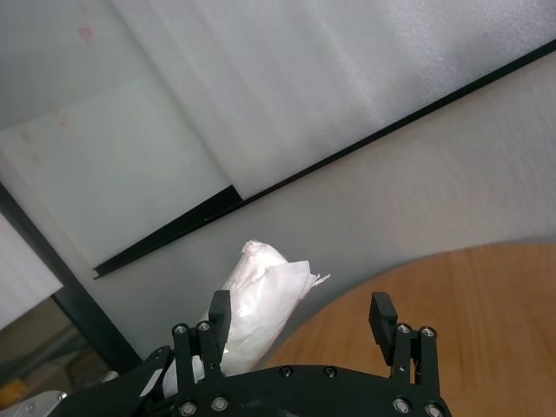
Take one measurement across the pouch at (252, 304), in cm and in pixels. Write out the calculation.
Actual size ~ 4.5 cm
Edges: (225, 282), (281, 329)
Size in the image = sqrt((281 - 225)**2 + (329 - 282)**2) = 73 px
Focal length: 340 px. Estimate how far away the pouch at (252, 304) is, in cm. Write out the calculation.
Depth = focal length * actual size / size in the image = 340 * 4.5 / 73 = 21.0 cm
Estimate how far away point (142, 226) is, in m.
1.22
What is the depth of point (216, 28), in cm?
59.8
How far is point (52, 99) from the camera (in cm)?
111.5
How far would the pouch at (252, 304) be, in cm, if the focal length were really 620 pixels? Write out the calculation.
Depth = focal length * actual size / size in the image = 620 * 4.5 / 73 = 38.2 cm
